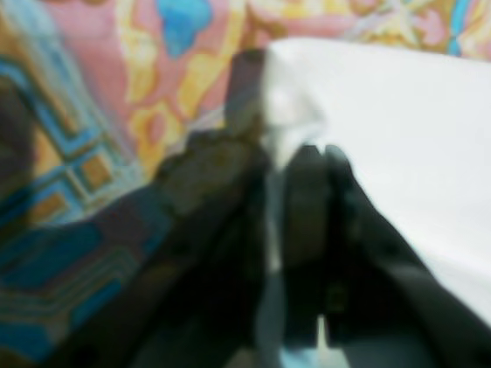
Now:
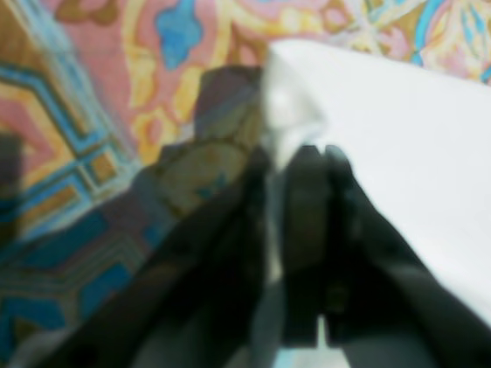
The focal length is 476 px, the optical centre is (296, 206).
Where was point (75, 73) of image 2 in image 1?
[60, 62]
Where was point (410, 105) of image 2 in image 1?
[446, 99]
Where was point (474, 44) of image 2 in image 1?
out of view
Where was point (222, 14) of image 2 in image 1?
out of view
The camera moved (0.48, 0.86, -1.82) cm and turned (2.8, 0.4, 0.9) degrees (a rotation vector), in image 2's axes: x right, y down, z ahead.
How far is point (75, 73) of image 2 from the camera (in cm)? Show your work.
Match in image 1: (60, 62)
Lens distortion: small
Without the rotation = (60, 62) rotated by (-2.8, -0.4, -0.9) degrees = (57, 90)
Shift in x = 57 - 75 = -18 px
Pixels from centre = 57 - 296 = -239 px
Depth = (focal length * move right - pixels from centre * move ahead) / shift = (476 * 0.48 - (-239) * (-1.82)) / (-18) = (228.48 - 434.98) / (-18) = -206.5 / (-18) = 11.5 cm
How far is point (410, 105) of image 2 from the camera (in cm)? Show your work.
Match in image 1: (446, 99)
Lens distortion: small
Without the rotation = (446, 99) rotated by (-2.8, -0.4, -0.9) degrees = (439, 121)
Shift in x = 439 - 410 = 29 px
Pixels from centre = 439 - 296 = 143 px
Depth = (focal length * move right - pixels from centre * move ahead) / shift = (476 * 0.48 - 143 * (-1.82)) / 29 = (228.48 - (-260.26)) / 29 = 488.74 / 29 = 16.9 cm
